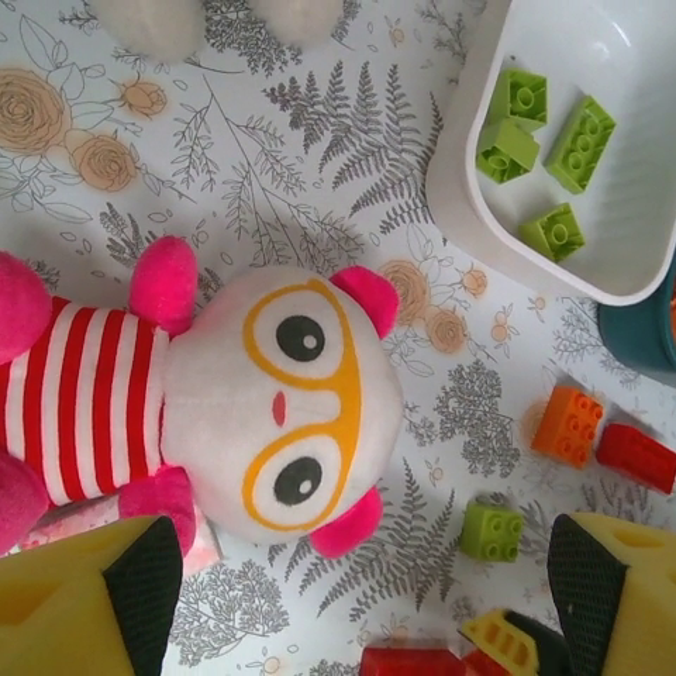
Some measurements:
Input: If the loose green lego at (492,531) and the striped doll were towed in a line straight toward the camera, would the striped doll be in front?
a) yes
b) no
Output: a
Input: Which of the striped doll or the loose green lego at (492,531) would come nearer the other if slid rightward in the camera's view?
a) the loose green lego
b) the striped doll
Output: b
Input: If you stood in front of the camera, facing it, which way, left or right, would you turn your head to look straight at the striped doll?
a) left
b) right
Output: b
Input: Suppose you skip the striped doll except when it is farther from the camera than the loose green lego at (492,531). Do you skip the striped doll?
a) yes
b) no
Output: a
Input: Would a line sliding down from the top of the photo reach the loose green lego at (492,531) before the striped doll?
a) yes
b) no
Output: b
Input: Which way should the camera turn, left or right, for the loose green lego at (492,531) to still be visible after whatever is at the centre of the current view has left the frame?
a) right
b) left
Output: a
